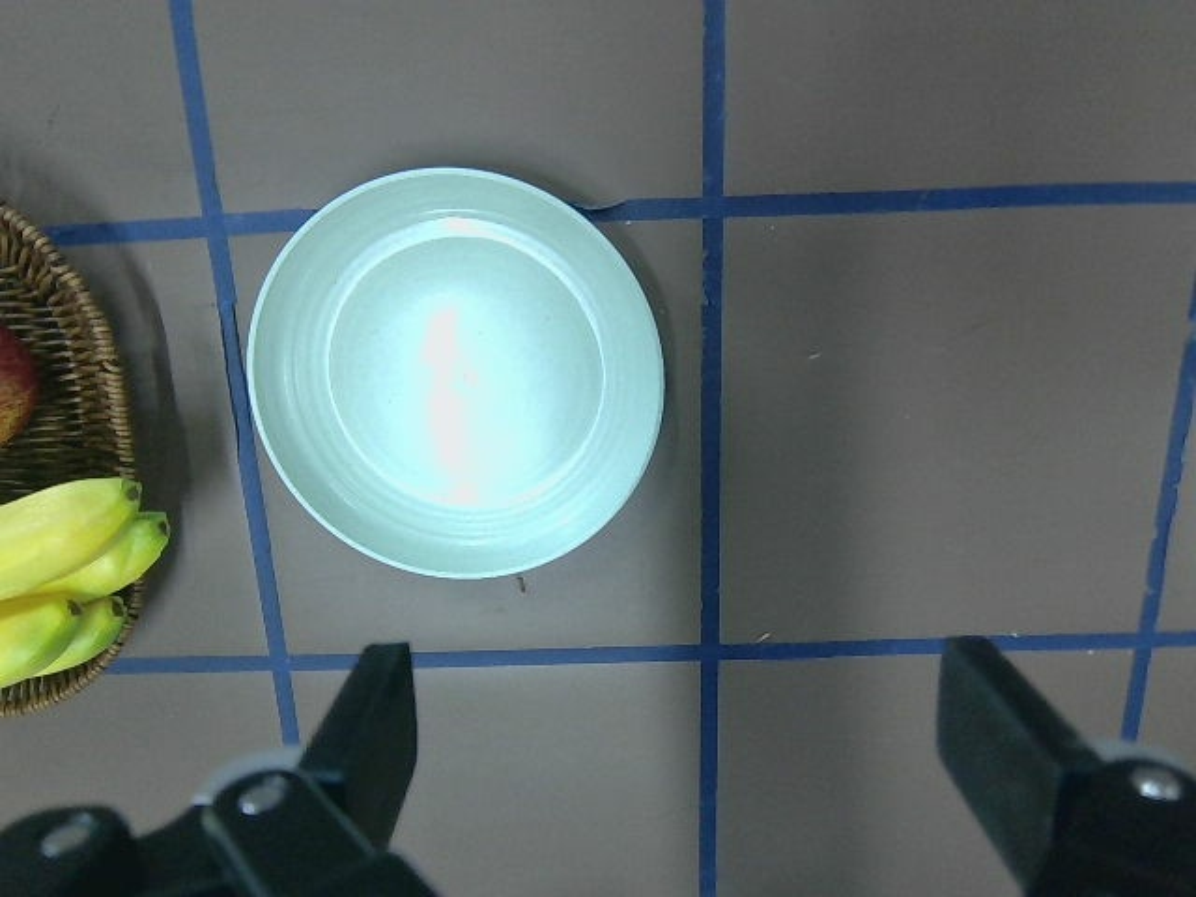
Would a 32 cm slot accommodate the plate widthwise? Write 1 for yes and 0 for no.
1

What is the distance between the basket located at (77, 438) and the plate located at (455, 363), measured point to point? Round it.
The distance of the basket located at (77, 438) from the plate located at (455, 363) is about 19 cm.

